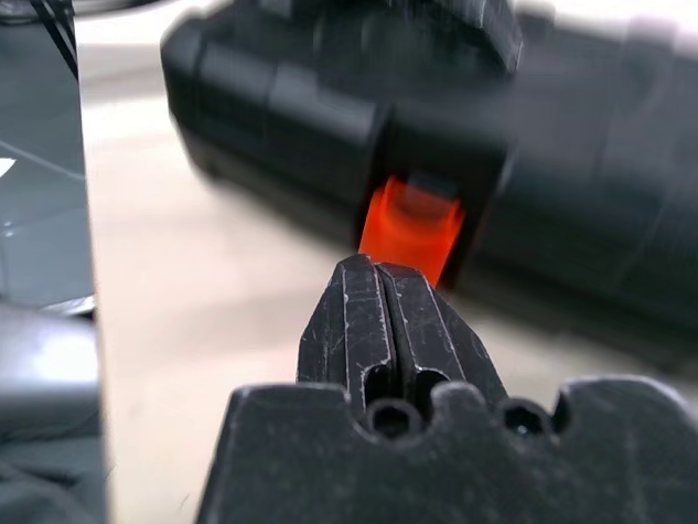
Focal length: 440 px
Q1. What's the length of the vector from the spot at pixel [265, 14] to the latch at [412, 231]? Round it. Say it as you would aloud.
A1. Ten centimetres

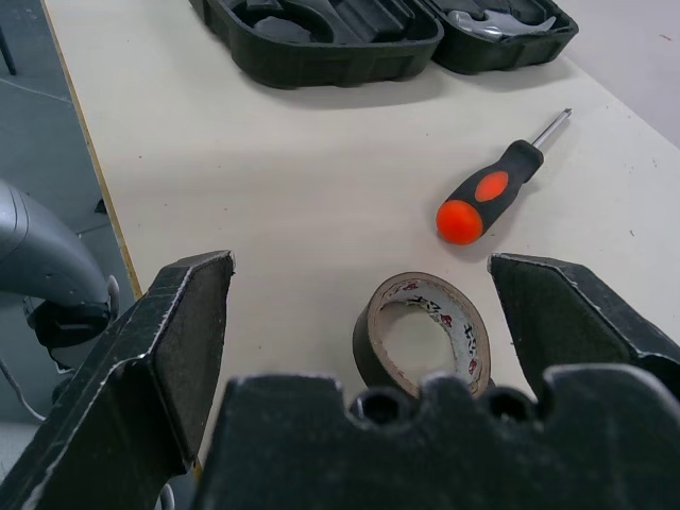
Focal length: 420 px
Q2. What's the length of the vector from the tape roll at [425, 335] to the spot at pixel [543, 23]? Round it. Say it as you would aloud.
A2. Twenty-eight centimetres

